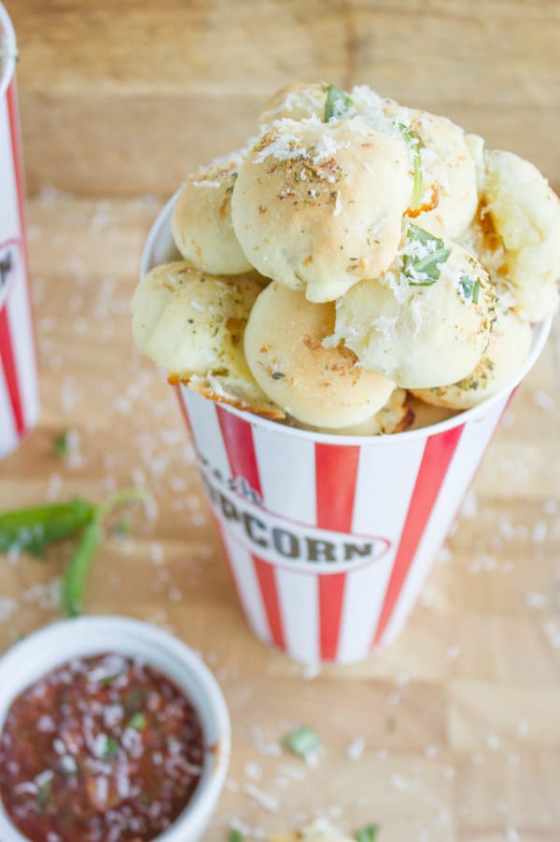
Query: 0.1 meters of clearance, enough for the dough ball at <321, 204>? Return JSON.
Result: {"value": true}
Query: In this picture, how far from the camera is the dough ball at <321, 204> (m)? Return JSON.
Result: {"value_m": 0.378}
Query: How much is the width of the red and white striped bucket at <332, 513> (m)? Return JSON.
Result: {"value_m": 0.120}
Query: I want the one farther from the camera, the red and white striped bucket at <332, 513> or the green chili pepper at <90, 550>. Return JSON.
Result: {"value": "green chili pepper"}
